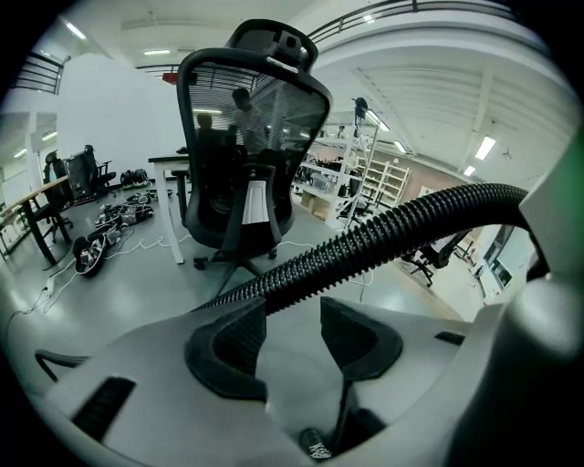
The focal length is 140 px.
(1) Estimate how far from the lens the spot at (179,172) is. Report lengths in centimeters. Leave out the unit.
Solution: 46.2
(2) Estimate how far from the lens the spot at (196,143) is. Report lengths in centimeters. Leave out the unit.
Solution: 32.3
(3) Estimate how far from the lens the spot at (313,206) is. Report lengths in centimeters. Leave out the unit.
Solution: 238.4
(4) Estimate how far from the lens the spot at (240,205) is. Report lengths in centimeters. Leave out the unit.
Solution: 46.1
(5) Estimate how far from the lens the spot at (327,170) is. Report lengths in centimeters. Leave out the unit.
Solution: 190.5
(6) Estimate how far from the lens the spot at (208,119) is. Report lengths in centimeters. Leave out the unit.
Solution: 29.6
(7) Find the depth of the spot at (278,255). Report lengths in centimeters. Leave out the unit.
Solution: 123.4
(8) Please estimate how far the spot at (313,206) lies from the spot at (327,170). Report lengths in centimeters. Leave out the unit.
Solution: 68.6
